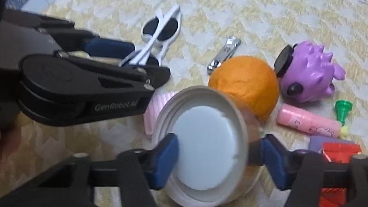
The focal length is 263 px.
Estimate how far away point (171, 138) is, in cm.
13.0
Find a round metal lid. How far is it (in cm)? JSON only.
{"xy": [204, 148], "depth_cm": 13.8}
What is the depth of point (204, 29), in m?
0.29
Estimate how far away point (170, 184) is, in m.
0.14
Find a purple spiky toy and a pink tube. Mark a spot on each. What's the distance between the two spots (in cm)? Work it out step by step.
Purple spiky toy: pixel (312, 70), depth ≈ 19.8 cm
Pink tube: pixel (308, 122), depth ≈ 19.9 cm
Gap in the image plane ≈ 4.1 cm
Depth gap = 19.9 - 19.8 = 0.1 cm
Distance = √(gap in the image plane² + depth gap²) = √(4.1² + 0.1²) = 4.1 cm
